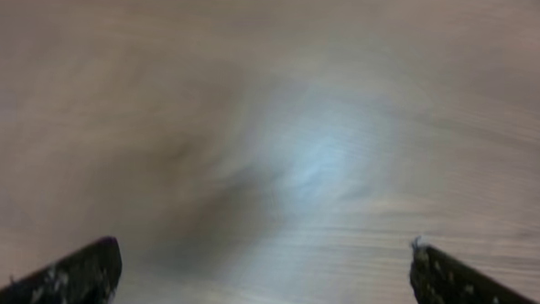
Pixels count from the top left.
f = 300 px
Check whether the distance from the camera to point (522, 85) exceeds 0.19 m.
Yes.
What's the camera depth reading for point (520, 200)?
0.311 m.
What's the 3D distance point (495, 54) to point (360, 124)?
0.173 m.
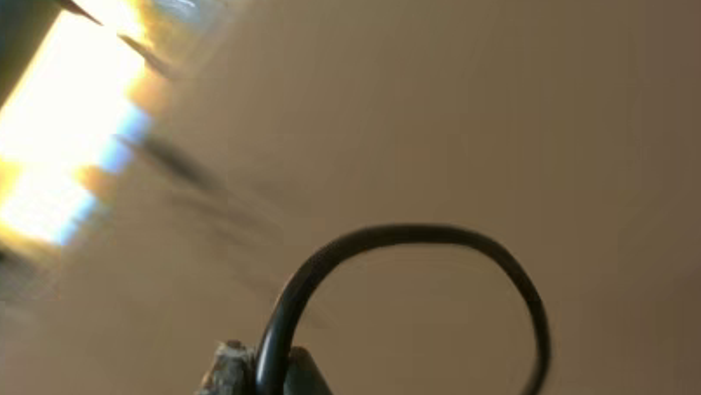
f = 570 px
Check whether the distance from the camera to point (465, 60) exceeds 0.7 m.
No.
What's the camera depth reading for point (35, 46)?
2.529 m.
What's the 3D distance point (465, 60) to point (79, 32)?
2.548 m.
